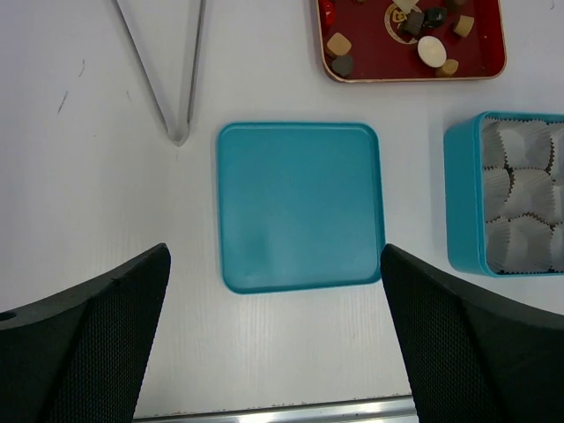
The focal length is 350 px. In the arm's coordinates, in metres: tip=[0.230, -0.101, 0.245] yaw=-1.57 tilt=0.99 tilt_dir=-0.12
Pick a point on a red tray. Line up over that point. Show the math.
Red tray: pixel (384, 55)
Spot straight below the gripper: (241, 251)
Offset right in the picture ≈ 0.171 m
Offset up in the picture ≈ 0.236 m
Picture right, in the arm's axes = (cos(yaw), sin(yaw)) = (cos(-1.57), sin(-1.57)) = (0.001, -1.000)
Picture up, in the arm's axes = (-sin(yaw), cos(yaw)) = (1.000, 0.001)
Move = offset right × picture right + offset up × picture up = 0.171 × (0.001, -1.000) + 0.236 × (1.000, 0.001) = (0.236, -0.171) m
New position = tip + move = (0.230, -0.101) + (0.236, -0.171) = (0.466, -0.272) m
Length of the move = √(0.236² + (-0.171)²) = 0.291 m
Lined up to begin with (within 0.02 m)? 0.291 ≥ 0.02, so no
